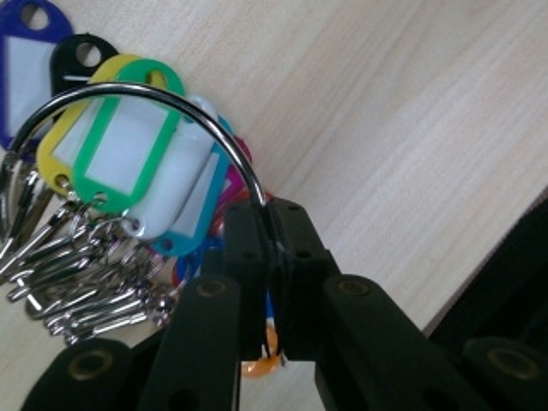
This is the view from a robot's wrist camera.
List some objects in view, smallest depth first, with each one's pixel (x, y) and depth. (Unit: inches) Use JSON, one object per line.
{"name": "yellow key tag", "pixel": [57, 153], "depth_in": 4.2}
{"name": "green key tag", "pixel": [122, 151], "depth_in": 4.3}
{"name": "black key tag", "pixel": [77, 57], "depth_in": 4.4}
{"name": "blue key tag", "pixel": [190, 144], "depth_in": 4.4}
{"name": "blue key tag", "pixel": [190, 228], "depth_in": 4.7}
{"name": "blue key tag", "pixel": [187, 266], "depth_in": 5.1}

